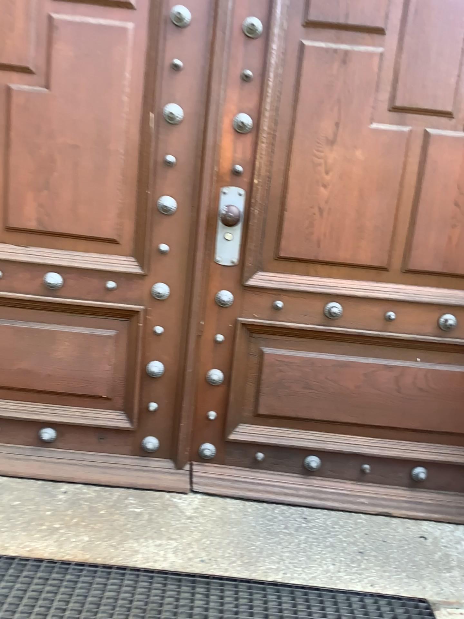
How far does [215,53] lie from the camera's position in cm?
174

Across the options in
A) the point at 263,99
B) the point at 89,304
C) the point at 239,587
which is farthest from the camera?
the point at 89,304

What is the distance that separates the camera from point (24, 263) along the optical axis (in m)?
1.87

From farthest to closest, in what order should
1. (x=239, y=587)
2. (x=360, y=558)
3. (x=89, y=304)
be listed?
(x=89, y=304), (x=360, y=558), (x=239, y=587)

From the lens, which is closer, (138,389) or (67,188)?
(67,188)

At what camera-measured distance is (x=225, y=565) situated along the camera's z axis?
153 centimetres

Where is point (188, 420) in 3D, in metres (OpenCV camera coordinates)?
(-0.16, 0.44, 1.94)

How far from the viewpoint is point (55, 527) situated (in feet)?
5.35

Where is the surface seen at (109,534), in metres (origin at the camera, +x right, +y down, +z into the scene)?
(-0.39, 0.73, 1.62)

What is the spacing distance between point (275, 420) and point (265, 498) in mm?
284

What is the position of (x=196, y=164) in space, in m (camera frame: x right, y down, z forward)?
(-0.12, -0.48, 1.80)

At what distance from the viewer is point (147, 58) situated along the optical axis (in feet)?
5.75

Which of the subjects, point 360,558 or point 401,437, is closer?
point 360,558

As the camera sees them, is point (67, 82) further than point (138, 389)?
No

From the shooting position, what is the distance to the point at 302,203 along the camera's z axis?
183 centimetres

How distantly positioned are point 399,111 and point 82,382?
1.50 metres

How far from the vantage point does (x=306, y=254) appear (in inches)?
73.2

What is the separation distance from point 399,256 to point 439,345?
0.36 meters

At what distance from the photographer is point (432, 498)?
1.94 m

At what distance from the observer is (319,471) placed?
1968 millimetres

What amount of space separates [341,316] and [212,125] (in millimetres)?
814

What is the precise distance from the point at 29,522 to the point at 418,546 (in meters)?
1.28

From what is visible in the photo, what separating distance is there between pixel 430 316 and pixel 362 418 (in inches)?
17.9
